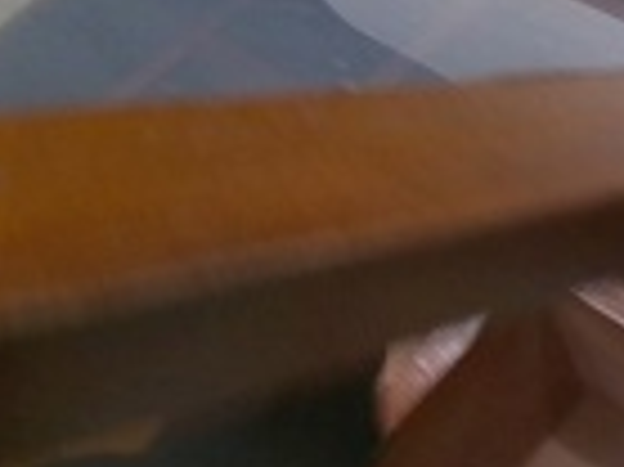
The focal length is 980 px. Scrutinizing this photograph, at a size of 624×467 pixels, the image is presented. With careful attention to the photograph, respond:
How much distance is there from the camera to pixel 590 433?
0.205 m

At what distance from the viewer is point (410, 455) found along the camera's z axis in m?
0.183

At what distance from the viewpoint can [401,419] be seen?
17.6 cm

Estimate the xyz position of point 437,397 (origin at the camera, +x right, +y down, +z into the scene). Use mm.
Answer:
(23, 30, 178)

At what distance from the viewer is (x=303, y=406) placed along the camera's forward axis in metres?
0.068

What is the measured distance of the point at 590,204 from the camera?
0.235 ft

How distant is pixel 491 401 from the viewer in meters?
0.189

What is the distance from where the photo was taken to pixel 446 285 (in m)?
0.076

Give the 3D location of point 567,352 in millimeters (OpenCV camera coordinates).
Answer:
(52, 25, 196)

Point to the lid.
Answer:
(276,199)

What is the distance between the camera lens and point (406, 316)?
7.1 centimetres
